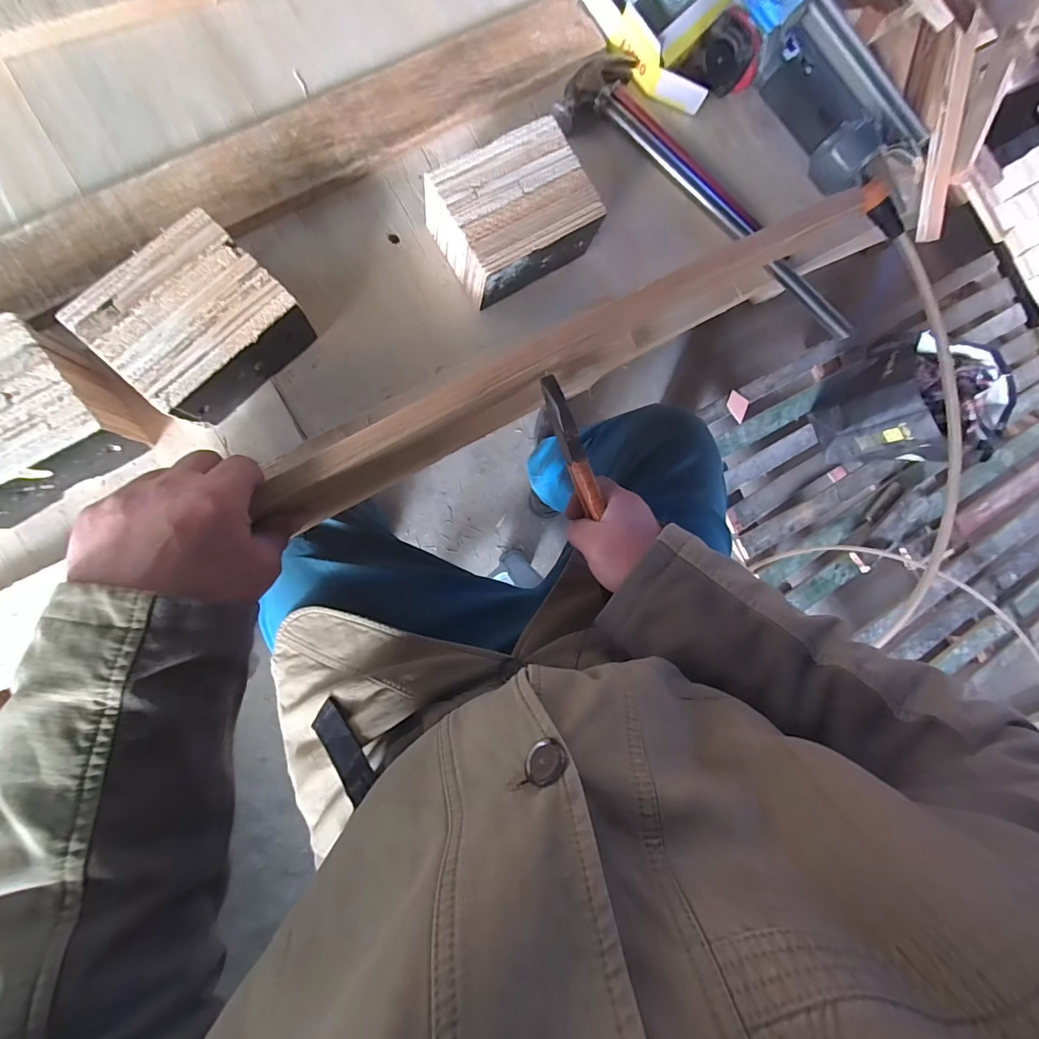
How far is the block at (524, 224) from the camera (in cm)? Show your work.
Edges: (439, 249), (584, 170)
Real size ~ 14.3 cm
Apparent size = sqrt((584 - 439)**2 + (249 - 170)**2) = 165 px
Focal length ~ 440 px
Depth = focal length * real size / apparent size = 440 * 14.3 / 165 = 38.1 cm
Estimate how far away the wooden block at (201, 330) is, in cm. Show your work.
Edges: (115, 374), (254, 257)
Real size ~ 13.7 cm
Apparent size = sqrt((254 - 115)**2 + (374 - 257)**2) = 182 px
Depth = focal length * real size / apparent size = 440 * 13.7 / 182 = 33.1 cm
